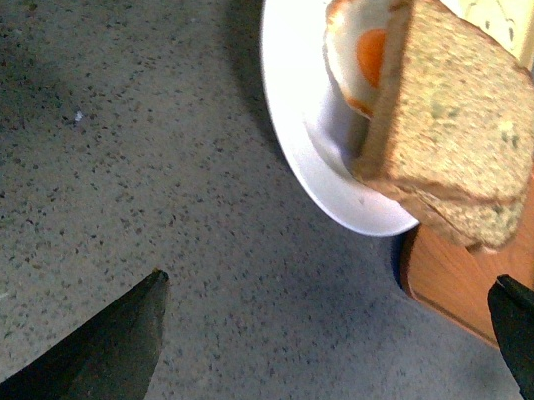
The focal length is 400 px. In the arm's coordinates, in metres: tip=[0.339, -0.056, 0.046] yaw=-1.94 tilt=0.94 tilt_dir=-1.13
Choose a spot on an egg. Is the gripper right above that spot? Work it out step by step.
Egg: at (365, 52)
Where the gripper would land: (140, 262)
Gap right in the picture ~ 0.115 m
Gap up in the picture ~ 0.127 m
Picture right, in the arm's axes = (cos(yaw), sin(yaw)) = (cos(-1.94), sin(-1.94)) = (-0.361, -0.933)
Picture up, in the arm's axes = (-sin(yaw), cos(yaw)) = (0.933, -0.361)
Move = gap right * picture right + gap up * picture up = 0.115 * (-0.361, -0.933) + 0.127 * (0.933, -0.361) = (0.077, -0.153) m
Target = tip + move = (0.339, -0.056) + (0.077, -0.153) = (0.416, -0.209) m
Distance to move = sqrt(0.077**2 + (-0.153)**2) = 0.171 m
Lined up (within 0.02 m)? 0.171 >= 0.02, so no
